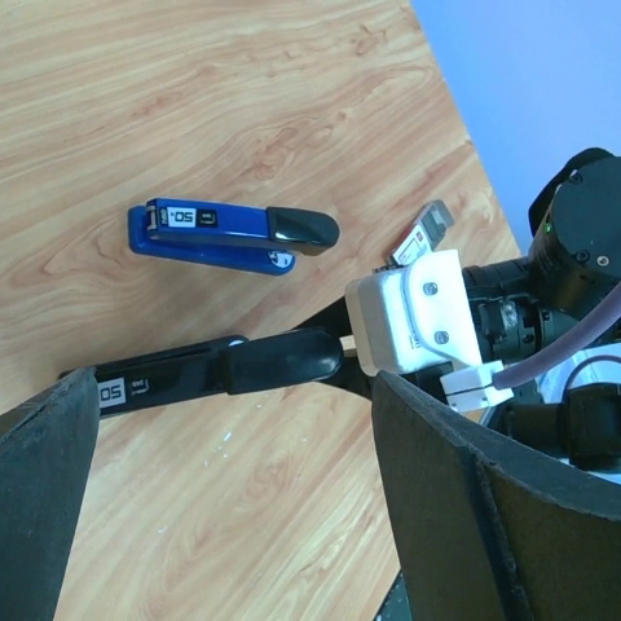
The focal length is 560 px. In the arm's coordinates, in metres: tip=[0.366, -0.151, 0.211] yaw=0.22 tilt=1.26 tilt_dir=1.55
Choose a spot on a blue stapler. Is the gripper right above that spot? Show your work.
Blue stapler: pixel (211, 233)
Where the gripper would land: (9, 431)
Gap right in the image ≈ 0.102 m
Gap up in the image ≈ 0.133 m
Image right, in the arm's axes = (cos(yaw), sin(yaw)) = (cos(0.22), sin(0.22)) = (0.976, 0.218)
Image up, in the arm's axes = (-sin(yaw), cos(yaw)) = (-0.218, 0.976)
Move = gap right × image right + gap up × image up = 0.102 × (0.976, 0.218) + 0.133 × (-0.218, 0.976) = (0.071, 0.152) m
New position = tip + move = (0.366, -0.151) + (0.071, 0.152) = (0.437, 0.001) m
Length of the move = √(0.071² + 0.152²) = 0.168 m
Lined up (within 0.02 m)? 0.168 ≥ 0.02, so no
